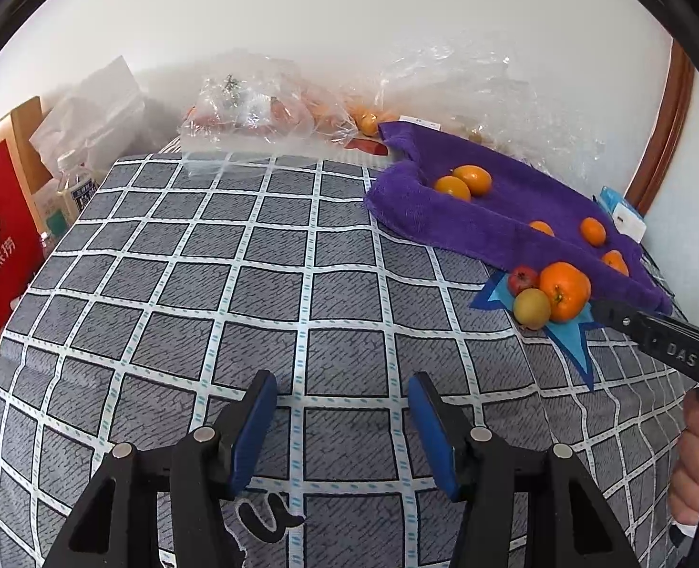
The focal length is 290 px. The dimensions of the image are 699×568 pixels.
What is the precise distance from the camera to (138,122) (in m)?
0.315

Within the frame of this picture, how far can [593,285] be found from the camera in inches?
7.76

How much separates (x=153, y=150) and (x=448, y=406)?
1.736 ft

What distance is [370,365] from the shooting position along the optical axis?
130 millimetres

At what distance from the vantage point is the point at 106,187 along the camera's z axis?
0.191m

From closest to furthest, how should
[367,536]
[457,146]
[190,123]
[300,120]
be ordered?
1. [367,536]
2. [190,123]
3. [300,120]
4. [457,146]

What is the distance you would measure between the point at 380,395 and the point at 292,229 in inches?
4.82

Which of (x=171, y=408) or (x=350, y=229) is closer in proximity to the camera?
(x=171, y=408)

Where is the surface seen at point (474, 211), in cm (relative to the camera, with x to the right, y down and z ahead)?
(8.6, -5.1, 18.6)

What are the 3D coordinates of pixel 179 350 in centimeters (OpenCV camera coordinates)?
(-7.9, 3.0, 11.7)

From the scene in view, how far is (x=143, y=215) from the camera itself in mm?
177

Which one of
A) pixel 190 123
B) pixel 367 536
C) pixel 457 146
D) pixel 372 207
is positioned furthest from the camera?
pixel 457 146

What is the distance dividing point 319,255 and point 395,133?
0.689 feet

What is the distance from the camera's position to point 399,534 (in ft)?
0.254

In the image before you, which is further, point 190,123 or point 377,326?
point 190,123

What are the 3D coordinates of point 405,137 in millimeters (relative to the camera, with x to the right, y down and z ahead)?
(58, -153, 273)

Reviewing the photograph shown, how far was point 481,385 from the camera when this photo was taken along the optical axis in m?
0.132

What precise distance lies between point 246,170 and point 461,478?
0.255 metres

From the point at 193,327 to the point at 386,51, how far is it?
0.473 metres

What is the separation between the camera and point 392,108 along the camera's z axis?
362 mm

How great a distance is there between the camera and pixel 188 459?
5.7cm

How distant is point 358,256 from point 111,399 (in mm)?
154

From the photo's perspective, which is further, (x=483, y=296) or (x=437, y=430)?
(x=483, y=296)
